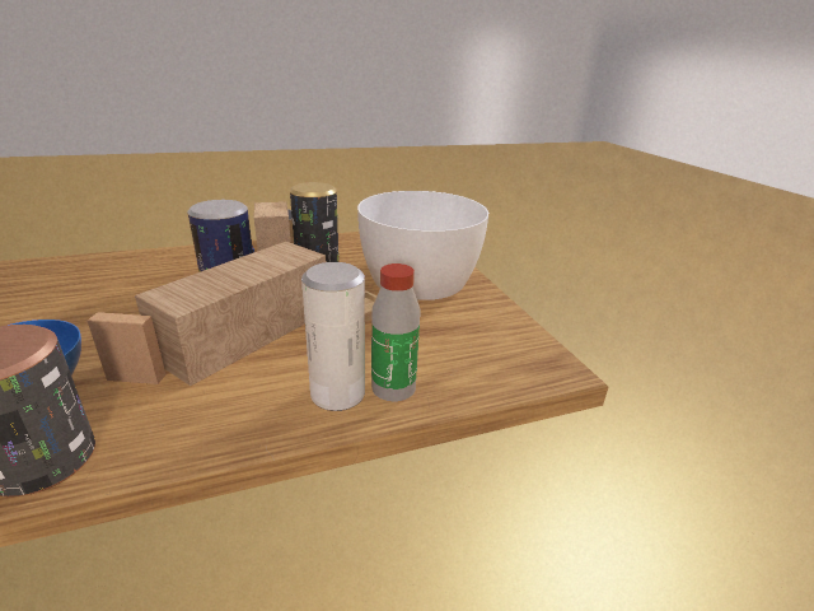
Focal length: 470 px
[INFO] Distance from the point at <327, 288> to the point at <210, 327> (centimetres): 16.0
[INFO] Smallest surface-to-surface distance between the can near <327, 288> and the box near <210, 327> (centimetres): 9.7
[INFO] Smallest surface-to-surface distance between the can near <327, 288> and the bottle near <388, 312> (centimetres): 0.8
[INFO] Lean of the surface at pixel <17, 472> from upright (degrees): 0
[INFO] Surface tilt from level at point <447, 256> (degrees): 83
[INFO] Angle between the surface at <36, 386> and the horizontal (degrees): 90
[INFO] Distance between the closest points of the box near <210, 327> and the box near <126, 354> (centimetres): 0.5
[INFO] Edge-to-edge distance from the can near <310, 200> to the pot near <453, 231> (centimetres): 3.8
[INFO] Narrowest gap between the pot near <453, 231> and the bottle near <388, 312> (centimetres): 14.7
